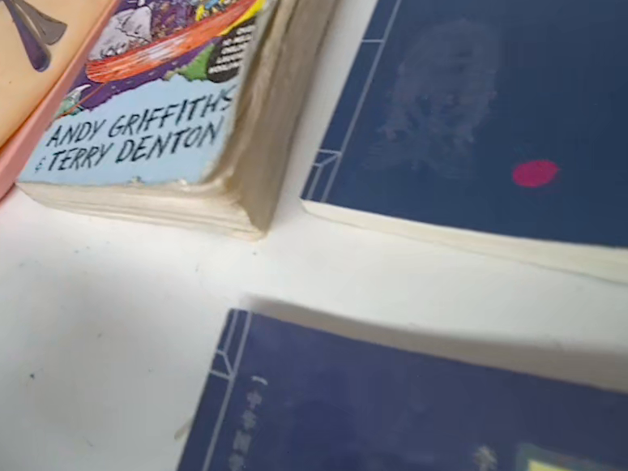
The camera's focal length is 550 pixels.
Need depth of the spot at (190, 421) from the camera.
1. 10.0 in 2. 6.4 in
2

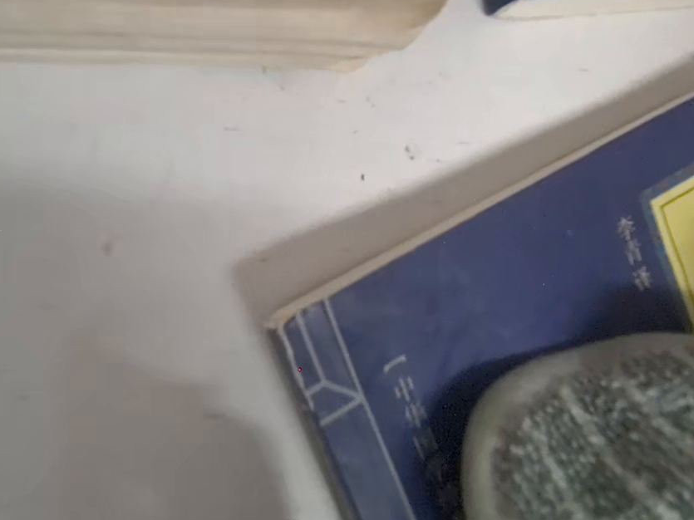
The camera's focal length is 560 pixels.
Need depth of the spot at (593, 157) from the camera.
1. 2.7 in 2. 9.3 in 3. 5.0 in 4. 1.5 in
3

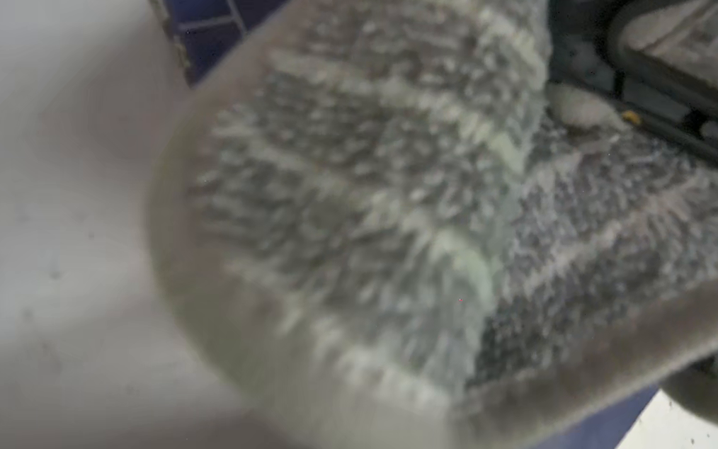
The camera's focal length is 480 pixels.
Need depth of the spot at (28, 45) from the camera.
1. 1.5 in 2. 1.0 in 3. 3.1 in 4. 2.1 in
3

